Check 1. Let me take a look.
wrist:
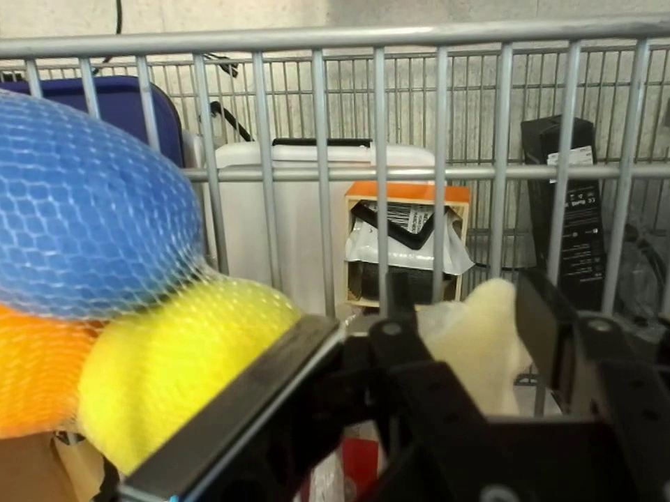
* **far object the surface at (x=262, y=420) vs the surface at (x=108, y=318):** surface at (x=108, y=318)
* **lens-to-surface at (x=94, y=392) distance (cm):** 16
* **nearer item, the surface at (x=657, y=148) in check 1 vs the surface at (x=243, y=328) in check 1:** surface at (x=243, y=328) in check 1
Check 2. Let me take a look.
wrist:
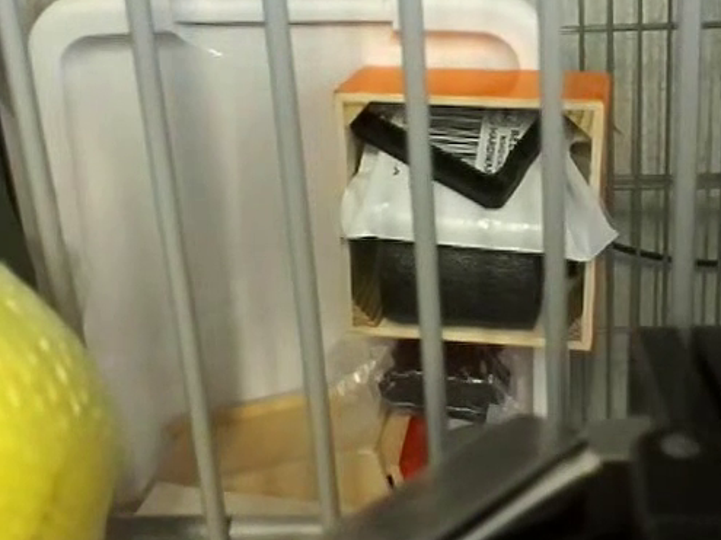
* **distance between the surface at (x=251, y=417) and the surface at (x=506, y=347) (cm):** 17
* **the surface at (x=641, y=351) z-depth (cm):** 16
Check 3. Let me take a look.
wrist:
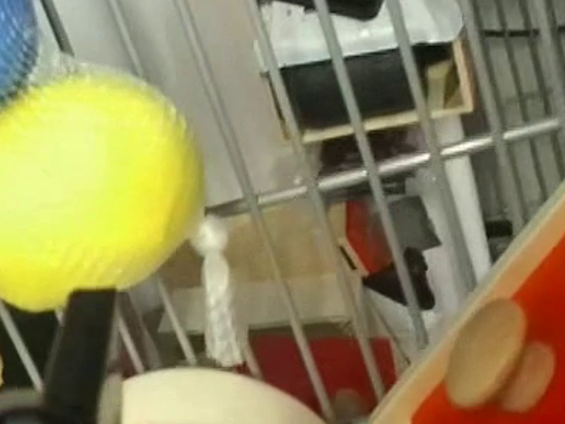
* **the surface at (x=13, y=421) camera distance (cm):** 11
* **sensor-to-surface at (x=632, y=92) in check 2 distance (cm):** 81
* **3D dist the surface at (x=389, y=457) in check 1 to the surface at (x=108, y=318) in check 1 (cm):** 9
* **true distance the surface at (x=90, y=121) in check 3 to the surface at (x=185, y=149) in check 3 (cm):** 3
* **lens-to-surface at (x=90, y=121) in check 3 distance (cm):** 29
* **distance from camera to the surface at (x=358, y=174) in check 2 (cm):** 55
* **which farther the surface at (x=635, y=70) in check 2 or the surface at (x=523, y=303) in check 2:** surface at (x=635, y=70) in check 2
